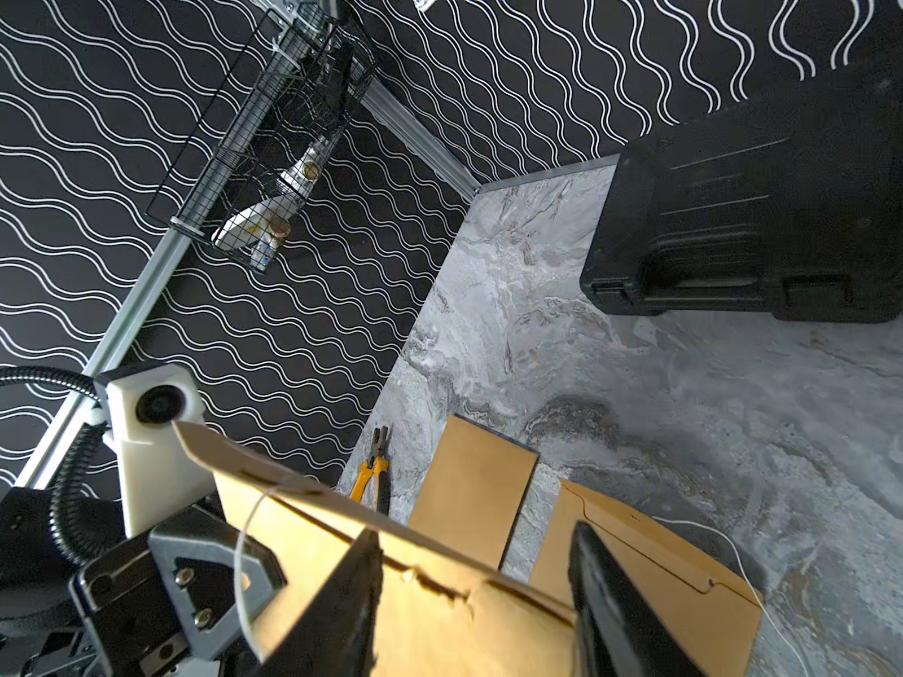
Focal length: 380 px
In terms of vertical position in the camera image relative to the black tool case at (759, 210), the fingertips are further down.
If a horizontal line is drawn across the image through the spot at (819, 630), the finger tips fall above it.
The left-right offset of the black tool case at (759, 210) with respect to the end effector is 22 cm to the right.
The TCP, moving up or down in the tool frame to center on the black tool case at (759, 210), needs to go 3 cm up.
